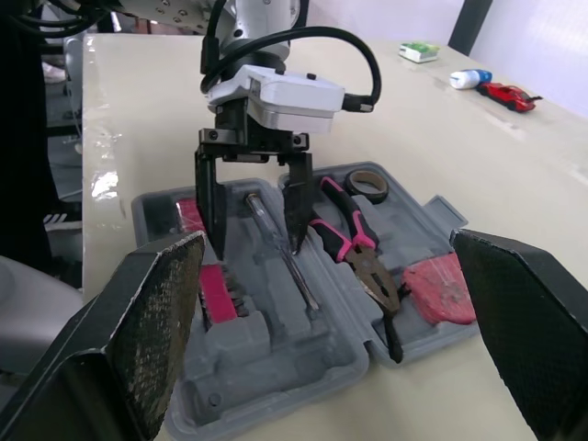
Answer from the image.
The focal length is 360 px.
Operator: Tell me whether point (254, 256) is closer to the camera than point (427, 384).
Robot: No.
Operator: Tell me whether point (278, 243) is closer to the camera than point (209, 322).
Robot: No.
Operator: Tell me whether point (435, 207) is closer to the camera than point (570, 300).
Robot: No.
